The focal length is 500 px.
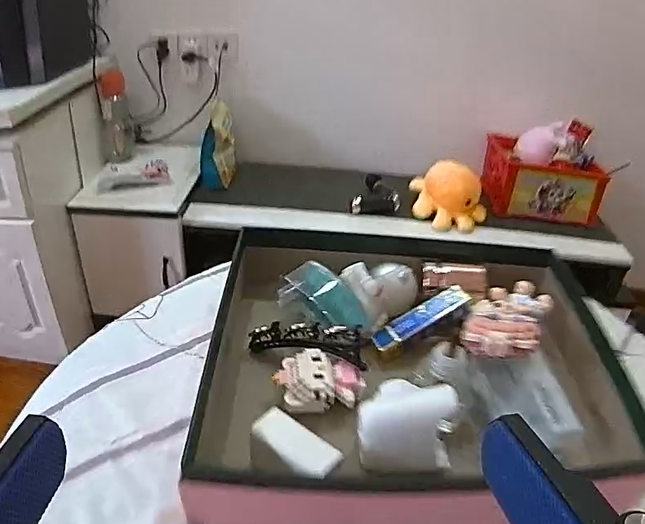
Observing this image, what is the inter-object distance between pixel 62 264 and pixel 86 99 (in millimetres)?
434

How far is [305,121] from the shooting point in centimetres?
138.9

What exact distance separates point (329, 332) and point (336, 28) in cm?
112.6

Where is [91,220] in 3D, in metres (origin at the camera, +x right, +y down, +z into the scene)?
(-0.563, -0.104, 1.139)

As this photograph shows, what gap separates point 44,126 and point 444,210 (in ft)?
3.142

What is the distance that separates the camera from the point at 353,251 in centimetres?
41.8

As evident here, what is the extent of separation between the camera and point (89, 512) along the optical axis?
0.235 metres

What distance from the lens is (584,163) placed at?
128.9cm

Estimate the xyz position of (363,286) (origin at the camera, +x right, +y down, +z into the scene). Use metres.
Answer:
(0.030, 0.018, 0.362)

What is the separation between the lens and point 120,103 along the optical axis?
4.098 ft

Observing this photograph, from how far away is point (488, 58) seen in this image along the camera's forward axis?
1275 millimetres

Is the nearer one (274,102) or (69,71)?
(69,71)

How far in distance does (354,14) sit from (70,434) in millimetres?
1248

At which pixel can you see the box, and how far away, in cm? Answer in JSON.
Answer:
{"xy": [416, 317], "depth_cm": 36.8}

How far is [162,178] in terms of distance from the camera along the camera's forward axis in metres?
1.210

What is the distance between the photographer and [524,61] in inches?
50.02

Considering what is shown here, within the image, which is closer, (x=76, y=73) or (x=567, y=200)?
(x=76, y=73)

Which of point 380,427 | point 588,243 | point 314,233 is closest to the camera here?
point 380,427
